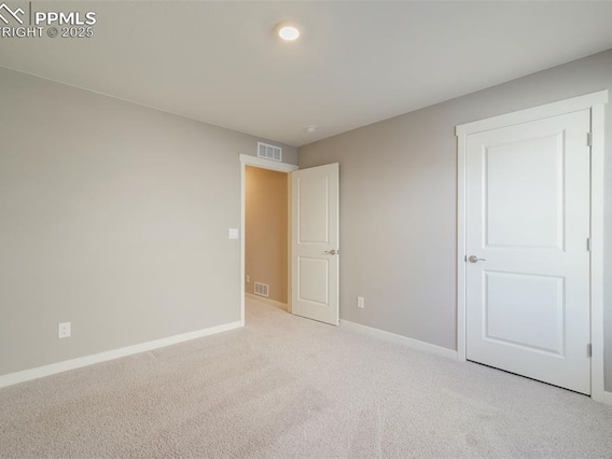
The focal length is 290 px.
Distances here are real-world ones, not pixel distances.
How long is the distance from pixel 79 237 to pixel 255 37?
224cm

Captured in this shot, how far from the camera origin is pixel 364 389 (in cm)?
219

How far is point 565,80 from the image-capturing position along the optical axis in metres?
2.21

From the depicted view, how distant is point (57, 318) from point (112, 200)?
3.61 feet

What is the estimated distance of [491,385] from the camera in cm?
228

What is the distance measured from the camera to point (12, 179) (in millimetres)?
2263

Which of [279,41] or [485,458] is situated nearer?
[485,458]

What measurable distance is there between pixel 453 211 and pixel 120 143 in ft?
10.8

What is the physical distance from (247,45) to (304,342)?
279 centimetres

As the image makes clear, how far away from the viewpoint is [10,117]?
2257mm

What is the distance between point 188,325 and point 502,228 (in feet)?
10.8

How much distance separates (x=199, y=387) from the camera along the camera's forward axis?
2215 mm

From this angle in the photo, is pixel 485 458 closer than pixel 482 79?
Yes

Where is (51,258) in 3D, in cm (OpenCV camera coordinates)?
(-214, 24, 241)

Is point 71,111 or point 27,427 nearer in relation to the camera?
point 27,427

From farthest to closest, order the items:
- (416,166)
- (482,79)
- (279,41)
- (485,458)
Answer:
(416,166), (482,79), (279,41), (485,458)

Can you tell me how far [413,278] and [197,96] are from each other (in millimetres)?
2827

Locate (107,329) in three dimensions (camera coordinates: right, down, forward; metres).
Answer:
(-1.86, 0.93, 2.69)

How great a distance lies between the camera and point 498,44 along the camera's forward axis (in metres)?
1.97

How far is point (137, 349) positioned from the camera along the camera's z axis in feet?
9.38

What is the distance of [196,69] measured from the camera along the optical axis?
2.27 m

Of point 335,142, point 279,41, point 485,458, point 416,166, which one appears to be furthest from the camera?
point 335,142

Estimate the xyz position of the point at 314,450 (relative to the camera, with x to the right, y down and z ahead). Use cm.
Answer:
(4, 120, 156)
